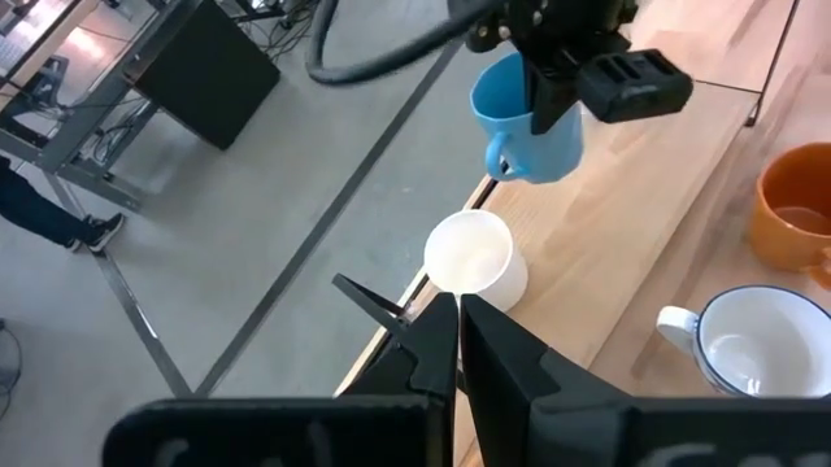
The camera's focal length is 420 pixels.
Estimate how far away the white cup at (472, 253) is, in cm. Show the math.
Real size: about 10.1 cm
Edge pixels: (427, 239), (526, 271)
Size in the image = sqrt((526 - 427)^2 + (271 - 239)^2) = 104 px
Distance from the camera = focal length * real size / size in the image = 420 * 10.1 / 104 = 40.8 cm
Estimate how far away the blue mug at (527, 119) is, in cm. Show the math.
Real size: about 11.9 cm
Edge pixels: (512, 55), (543, 182)
Size in the image = sqrt((543 - 512)^2 + (182 - 55)^2) = 131 px
Distance from the camera = focal length * real size / size in the image = 420 * 11.9 / 131 = 38.2 cm
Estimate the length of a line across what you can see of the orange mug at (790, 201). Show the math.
Real size: about 10.7 cm
Edge pixels: (790, 151), (790, 270)
Size in the image = 270 - 151 = 119 px
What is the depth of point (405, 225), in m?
1.68
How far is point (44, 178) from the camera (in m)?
3.37
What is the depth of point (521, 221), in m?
0.48
